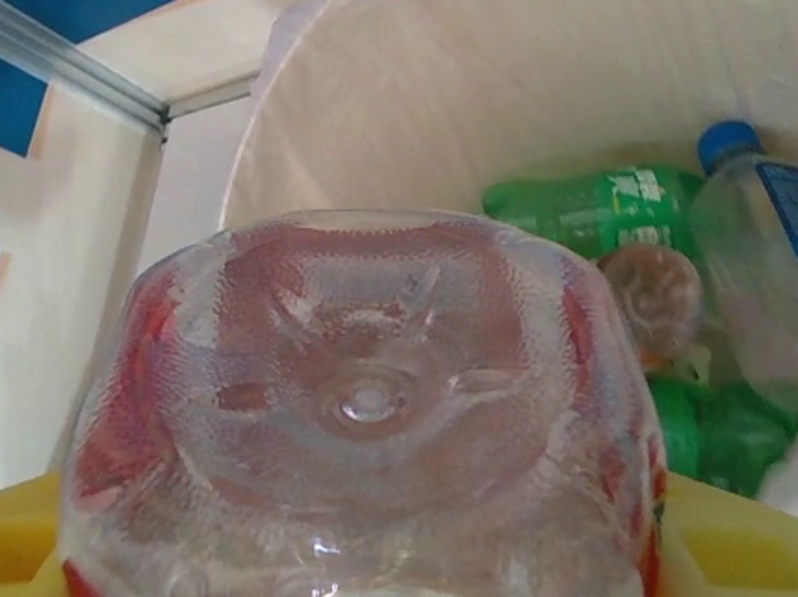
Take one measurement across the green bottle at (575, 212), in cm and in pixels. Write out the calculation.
Physical span ~ 10.9 cm
Edge pixels: (485, 212), (687, 212)
Span in the image = 687 - 485 = 202 px
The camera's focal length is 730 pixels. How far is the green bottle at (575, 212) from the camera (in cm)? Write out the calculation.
Depth = focal length * physical span / span in the image = 730 * 10.9 / 202 = 39.4 cm
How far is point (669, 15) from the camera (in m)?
0.331
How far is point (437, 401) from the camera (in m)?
0.068
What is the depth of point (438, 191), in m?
0.407
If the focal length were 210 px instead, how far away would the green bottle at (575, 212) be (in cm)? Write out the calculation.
Depth = focal length * physical span / span in the image = 210 * 10.9 / 202 = 11.3 cm
